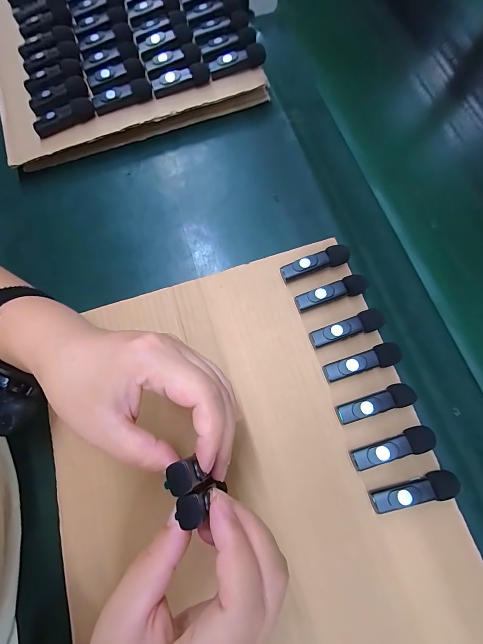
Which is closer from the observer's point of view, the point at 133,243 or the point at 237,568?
the point at 237,568

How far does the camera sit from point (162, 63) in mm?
344

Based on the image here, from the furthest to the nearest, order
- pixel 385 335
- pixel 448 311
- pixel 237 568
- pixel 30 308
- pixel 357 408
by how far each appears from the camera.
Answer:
1. pixel 448 311
2. pixel 385 335
3. pixel 357 408
4. pixel 30 308
5. pixel 237 568

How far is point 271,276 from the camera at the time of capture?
0.997 feet

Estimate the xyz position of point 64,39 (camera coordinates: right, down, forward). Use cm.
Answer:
(-20.5, -32.7, 36.4)

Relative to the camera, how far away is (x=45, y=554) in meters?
0.25

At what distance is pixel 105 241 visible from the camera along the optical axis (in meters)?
0.33

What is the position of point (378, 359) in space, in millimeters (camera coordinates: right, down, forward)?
(114, 31, 263)

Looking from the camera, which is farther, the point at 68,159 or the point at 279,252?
the point at 68,159

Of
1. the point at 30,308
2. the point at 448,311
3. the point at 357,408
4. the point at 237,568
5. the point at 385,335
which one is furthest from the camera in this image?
the point at 448,311

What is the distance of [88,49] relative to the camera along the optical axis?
0.36 metres

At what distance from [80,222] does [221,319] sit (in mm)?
187

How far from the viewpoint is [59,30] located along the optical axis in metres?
0.37

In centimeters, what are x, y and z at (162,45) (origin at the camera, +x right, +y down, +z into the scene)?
(-8.9, -30.8, 35.1)

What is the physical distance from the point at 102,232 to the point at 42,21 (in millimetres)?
284

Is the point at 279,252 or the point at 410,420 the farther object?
the point at 279,252

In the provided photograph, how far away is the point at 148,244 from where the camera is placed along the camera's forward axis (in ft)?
1.07

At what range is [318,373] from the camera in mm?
272

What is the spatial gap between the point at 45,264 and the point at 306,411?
28.6 cm

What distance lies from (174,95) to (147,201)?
124mm

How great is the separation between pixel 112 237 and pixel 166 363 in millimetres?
217

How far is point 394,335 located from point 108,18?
0.48 meters

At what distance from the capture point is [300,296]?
285 mm
